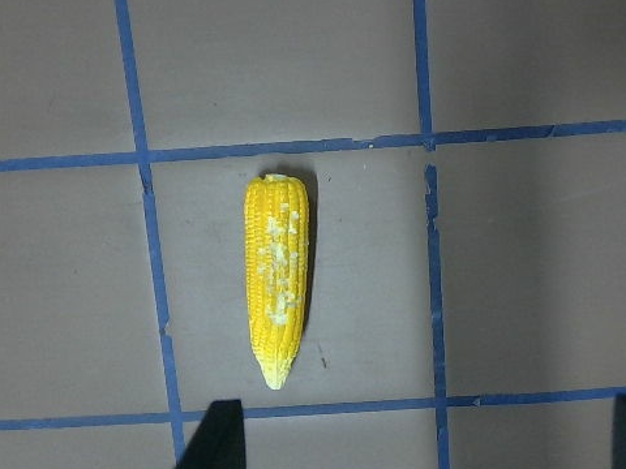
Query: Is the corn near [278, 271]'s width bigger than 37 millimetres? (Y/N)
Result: Y
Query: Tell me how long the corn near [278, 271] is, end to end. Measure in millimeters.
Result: 184 millimetres
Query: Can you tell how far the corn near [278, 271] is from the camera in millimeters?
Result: 476 millimetres
